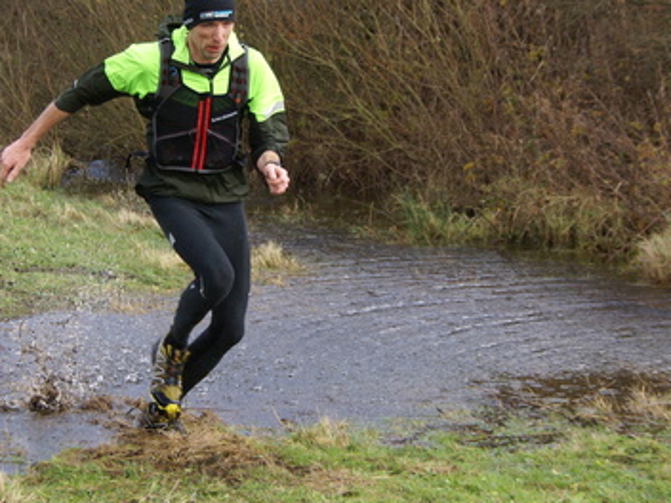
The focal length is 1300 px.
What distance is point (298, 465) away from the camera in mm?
5791

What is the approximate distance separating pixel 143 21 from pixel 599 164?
691 cm

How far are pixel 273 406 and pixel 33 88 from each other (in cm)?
1319

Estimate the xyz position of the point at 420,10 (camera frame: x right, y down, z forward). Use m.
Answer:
(1.09, -3.10, 16.59)

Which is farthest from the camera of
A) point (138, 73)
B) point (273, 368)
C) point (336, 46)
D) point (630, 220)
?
point (336, 46)

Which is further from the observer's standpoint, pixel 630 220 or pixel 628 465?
pixel 630 220

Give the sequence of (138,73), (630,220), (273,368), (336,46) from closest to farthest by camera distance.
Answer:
(138,73), (273,368), (630,220), (336,46)

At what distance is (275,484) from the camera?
18.0 feet

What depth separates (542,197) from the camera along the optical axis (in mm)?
14726

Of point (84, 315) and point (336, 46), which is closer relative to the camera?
point (84, 315)

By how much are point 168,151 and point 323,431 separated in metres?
1.54

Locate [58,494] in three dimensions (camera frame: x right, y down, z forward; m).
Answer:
(-1.12, 0.98, 5.28)

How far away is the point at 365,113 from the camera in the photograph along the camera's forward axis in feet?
56.3

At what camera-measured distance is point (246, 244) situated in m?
6.42

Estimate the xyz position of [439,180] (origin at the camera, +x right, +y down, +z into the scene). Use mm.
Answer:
(1307, -901, 16366)

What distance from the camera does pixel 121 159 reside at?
786 inches

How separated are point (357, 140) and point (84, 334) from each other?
9.90 m

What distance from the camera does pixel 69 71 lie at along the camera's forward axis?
19.1 metres

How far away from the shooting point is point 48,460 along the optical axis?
582 cm

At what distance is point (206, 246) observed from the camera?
6115mm

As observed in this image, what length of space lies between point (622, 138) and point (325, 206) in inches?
167

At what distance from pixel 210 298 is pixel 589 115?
10.3 metres
